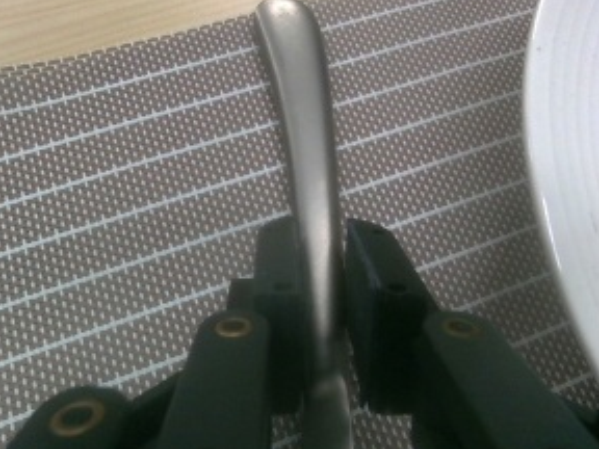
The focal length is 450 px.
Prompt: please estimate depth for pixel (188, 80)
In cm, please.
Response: approximately 12.3cm

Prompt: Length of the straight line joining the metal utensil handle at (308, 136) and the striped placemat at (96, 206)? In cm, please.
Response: approximately 5.5cm

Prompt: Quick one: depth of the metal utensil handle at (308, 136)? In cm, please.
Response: approximately 10.6cm

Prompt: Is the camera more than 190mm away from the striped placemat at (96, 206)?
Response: no

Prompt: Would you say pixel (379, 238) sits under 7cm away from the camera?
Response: no

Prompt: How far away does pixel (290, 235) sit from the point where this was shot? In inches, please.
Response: approximately 3.6in

